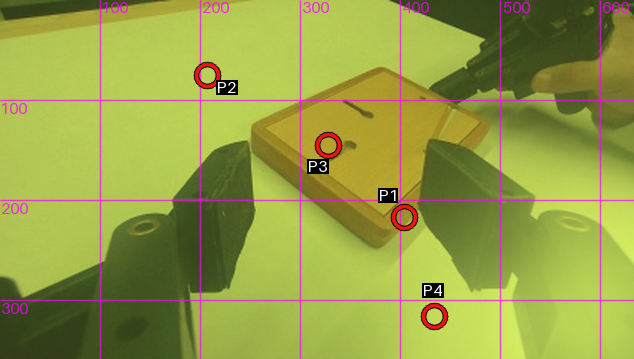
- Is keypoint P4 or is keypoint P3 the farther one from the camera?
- Keypoint P3.
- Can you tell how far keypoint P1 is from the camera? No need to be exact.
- 184 mm.
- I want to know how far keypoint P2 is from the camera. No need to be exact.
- 298 mm.
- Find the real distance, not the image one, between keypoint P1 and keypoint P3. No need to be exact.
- 69 mm.
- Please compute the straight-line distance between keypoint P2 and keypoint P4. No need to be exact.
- 267 mm.
